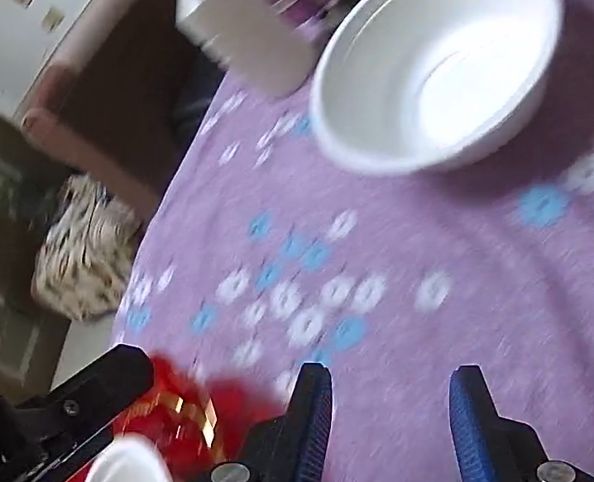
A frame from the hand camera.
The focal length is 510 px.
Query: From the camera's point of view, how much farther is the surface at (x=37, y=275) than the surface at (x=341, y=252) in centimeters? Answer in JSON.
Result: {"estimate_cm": 228.9}
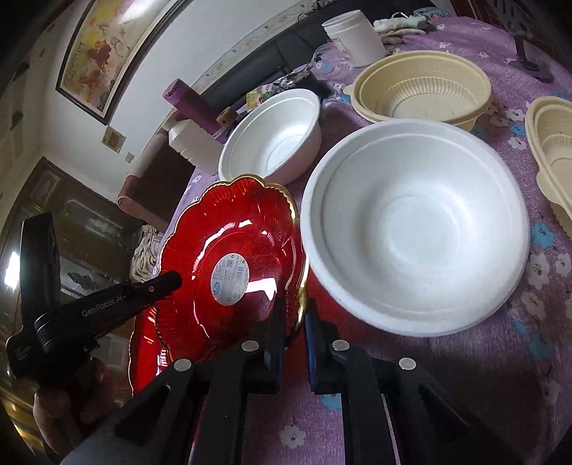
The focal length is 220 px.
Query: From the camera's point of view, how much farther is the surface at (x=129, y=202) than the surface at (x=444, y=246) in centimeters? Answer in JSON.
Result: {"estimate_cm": 94.6}
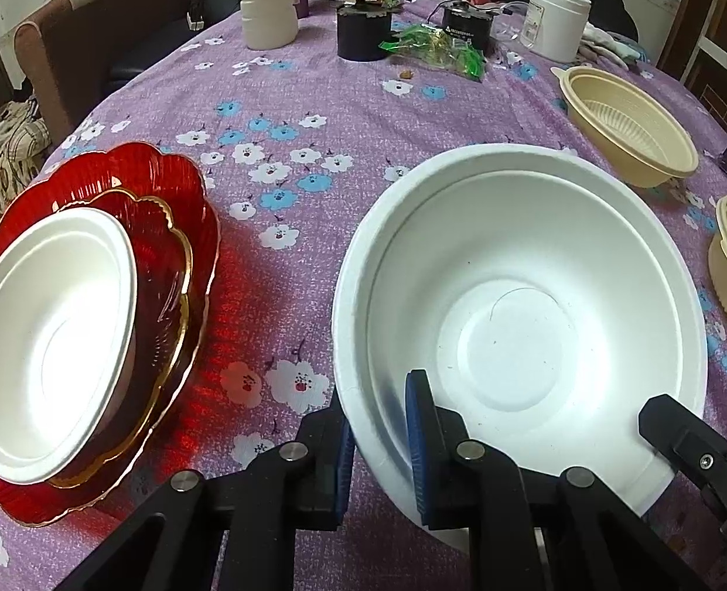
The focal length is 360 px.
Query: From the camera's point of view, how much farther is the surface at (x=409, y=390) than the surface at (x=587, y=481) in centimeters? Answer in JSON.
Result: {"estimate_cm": 4.8}
